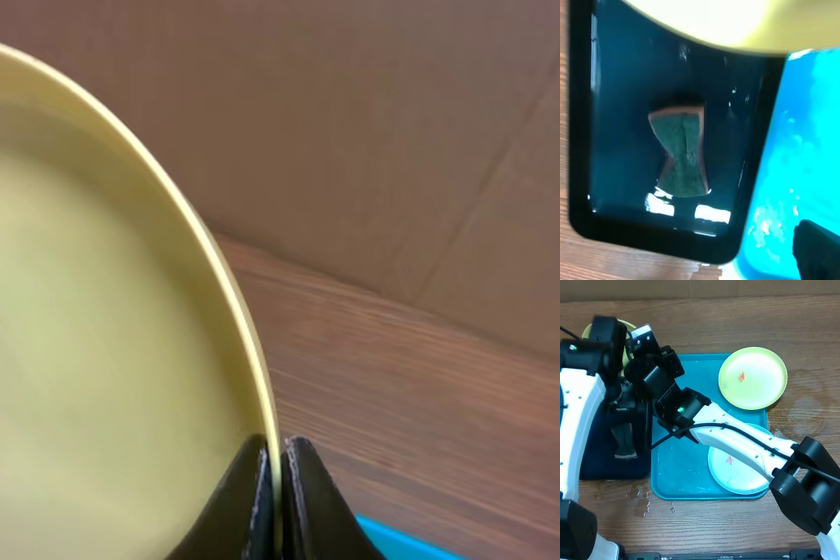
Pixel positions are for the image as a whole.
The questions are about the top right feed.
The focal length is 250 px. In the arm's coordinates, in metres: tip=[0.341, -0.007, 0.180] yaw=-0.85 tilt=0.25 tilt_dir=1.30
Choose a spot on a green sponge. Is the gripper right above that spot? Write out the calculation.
Green sponge: at (681, 152)
Where the gripper would land: (693, 136)
Offset right in the image: about -0.012 m
Offset up in the image: about -0.017 m
Image right, in the arm's axes = (cos(yaw), sin(yaw)) = (cos(-0.85), sin(-0.85)) = (0.660, -0.751)
Image up, in the arm's axes = (-sin(yaw), cos(yaw)) = (0.751, 0.660)
Move = offset right * image right + offset up * image up = -0.012 * (0.660, -0.751) + (-0.017) * (0.751, 0.660) = (-0.021, -0.002) m
Target = tip + move = (0.341, -0.007) + (-0.021, -0.002) = (0.320, -0.009) m
Length of the move = sqrt((-0.021)^2 + (-0.002)^2) = 0.021 m
Lined up (within 0.02 m)? 0.021 >= 0.02, so no
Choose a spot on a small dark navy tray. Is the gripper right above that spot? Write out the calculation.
Small dark navy tray: at (610, 155)
Where the gripper would land: (693, 136)
Offset right in the image: about -0.095 m
Offset up in the image: about -0.032 m
Image right, in the arm's axes = (cos(yaw), sin(yaw)) = (cos(-0.85), sin(-0.85)) = (0.660, -0.751)
Image up, in the arm's axes = (-sin(yaw), cos(yaw)) = (0.751, 0.660)
Move = offset right * image right + offset up * image up = -0.095 * (0.660, -0.751) + (-0.032) * (0.751, 0.660) = (-0.087, 0.050) m
Target = tip + move = (0.341, -0.007) + (-0.087, 0.050) = (0.254, 0.043) m
Length of the move = sqrt((-0.087)^2 + 0.050^2) = 0.100 m
Lined up (within 0.02 m)? 0.100 >= 0.02, so no
